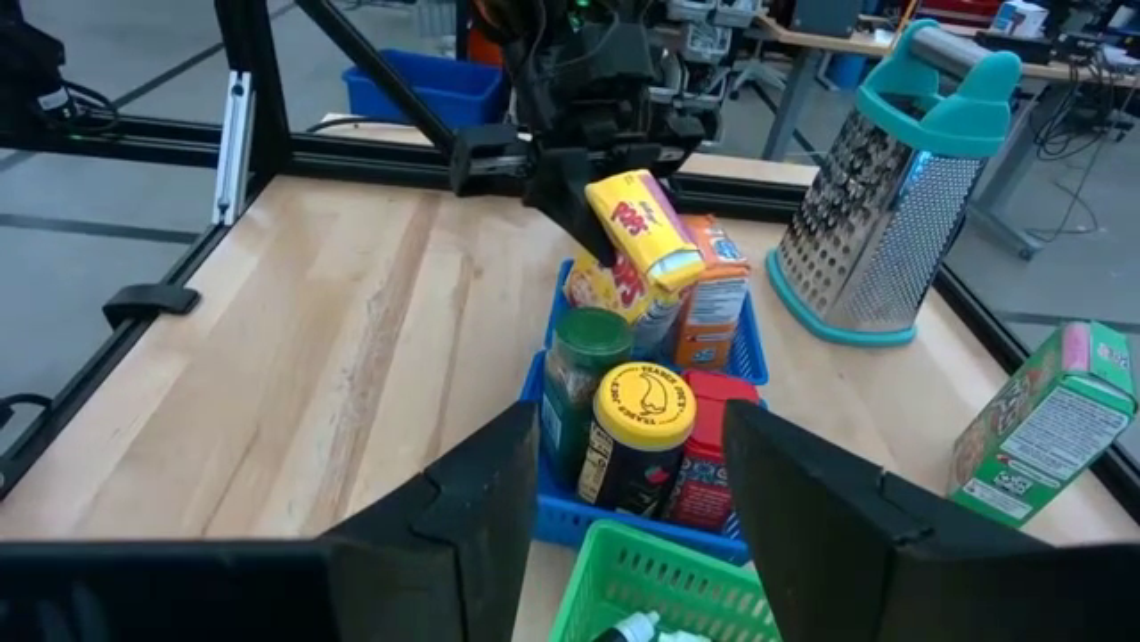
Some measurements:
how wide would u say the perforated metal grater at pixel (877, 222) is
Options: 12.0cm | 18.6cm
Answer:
12.0cm
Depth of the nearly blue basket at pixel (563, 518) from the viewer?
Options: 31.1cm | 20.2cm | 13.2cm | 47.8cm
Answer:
31.1cm
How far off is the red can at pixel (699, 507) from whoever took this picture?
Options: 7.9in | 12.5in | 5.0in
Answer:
12.5in
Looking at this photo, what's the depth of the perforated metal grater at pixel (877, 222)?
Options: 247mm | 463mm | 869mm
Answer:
463mm
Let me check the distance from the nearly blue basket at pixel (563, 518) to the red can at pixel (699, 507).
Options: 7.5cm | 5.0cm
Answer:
7.5cm
